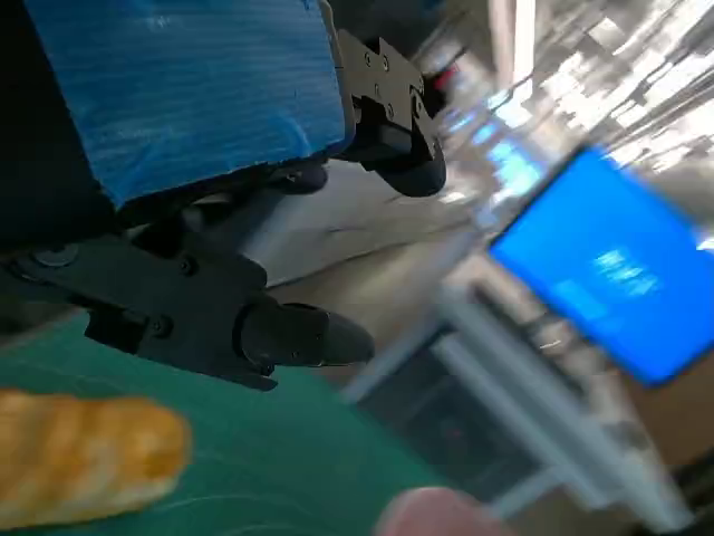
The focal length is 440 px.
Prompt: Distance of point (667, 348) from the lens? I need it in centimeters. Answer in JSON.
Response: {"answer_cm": 110.5}

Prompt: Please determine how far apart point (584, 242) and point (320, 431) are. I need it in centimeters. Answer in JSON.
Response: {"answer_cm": 94.7}

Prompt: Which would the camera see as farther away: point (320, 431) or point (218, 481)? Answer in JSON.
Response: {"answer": "point (320, 431)"}

